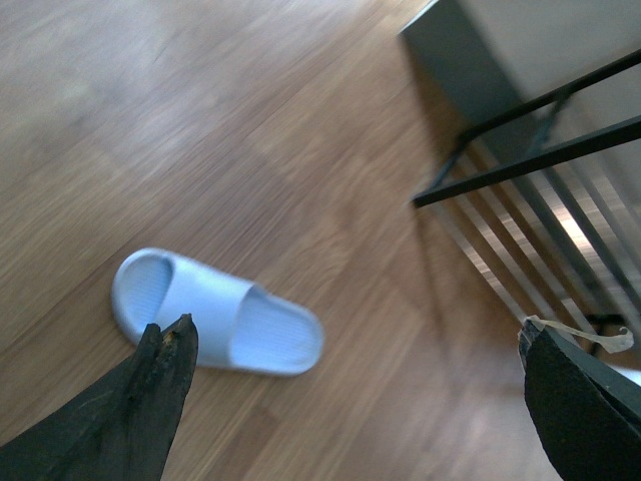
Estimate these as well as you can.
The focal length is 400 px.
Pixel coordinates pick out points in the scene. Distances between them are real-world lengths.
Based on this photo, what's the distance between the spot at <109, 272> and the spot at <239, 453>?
roughly 9.5 inches
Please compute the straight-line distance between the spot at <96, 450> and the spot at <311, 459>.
roughly 18.9 inches
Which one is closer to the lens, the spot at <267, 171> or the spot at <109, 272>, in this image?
the spot at <109, 272>
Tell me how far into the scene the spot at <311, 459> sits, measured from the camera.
roughly 19.0 inches
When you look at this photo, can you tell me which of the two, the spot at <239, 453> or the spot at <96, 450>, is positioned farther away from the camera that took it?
the spot at <239, 453>
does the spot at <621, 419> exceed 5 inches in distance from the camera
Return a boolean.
false
